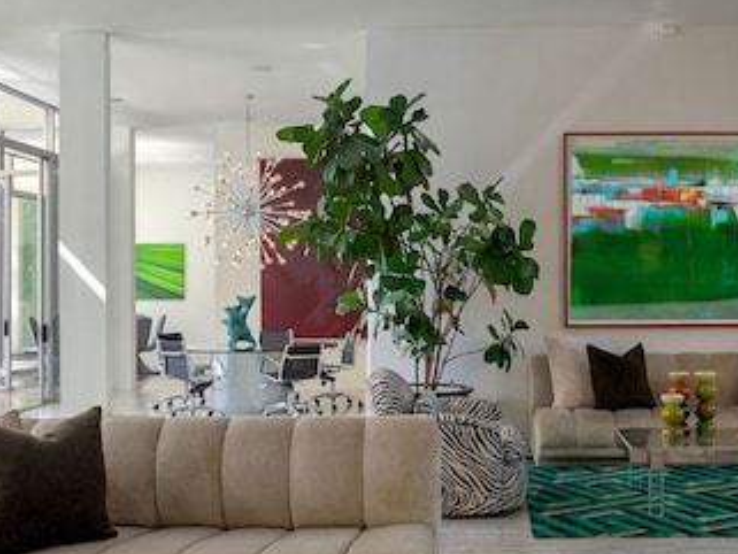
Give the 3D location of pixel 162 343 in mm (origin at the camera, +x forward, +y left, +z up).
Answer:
(9018, 1917, -632)

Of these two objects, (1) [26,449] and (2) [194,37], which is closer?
(1) [26,449]

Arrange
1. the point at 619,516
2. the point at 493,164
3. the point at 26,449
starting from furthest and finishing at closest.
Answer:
the point at 493,164 → the point at 619,516 → the point at 26,449

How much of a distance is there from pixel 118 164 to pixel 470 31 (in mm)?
6246

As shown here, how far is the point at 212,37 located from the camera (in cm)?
772

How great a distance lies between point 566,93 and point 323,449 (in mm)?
4581

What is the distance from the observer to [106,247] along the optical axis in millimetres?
7645

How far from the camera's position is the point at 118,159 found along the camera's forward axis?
1204 cm

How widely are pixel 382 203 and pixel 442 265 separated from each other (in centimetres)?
63

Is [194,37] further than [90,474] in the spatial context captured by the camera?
Yes

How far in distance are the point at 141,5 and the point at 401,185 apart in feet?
7.58

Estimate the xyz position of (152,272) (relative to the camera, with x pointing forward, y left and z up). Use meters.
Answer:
(15.33, 3.39, 0.07)

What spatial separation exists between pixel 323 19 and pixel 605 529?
437cm

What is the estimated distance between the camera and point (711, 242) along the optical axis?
6.78 metres

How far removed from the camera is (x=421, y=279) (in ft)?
22.0

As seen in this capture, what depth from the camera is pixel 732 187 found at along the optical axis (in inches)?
267

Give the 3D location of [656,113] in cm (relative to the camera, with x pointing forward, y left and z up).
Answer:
(690, -222, 127)

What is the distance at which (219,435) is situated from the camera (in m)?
3.38

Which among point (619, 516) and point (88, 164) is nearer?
point (619, 516)

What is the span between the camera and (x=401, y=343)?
6.93 m

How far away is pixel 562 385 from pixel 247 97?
5.25 metres

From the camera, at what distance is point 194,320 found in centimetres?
1515

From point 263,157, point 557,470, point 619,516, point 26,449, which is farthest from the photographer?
point 263,157
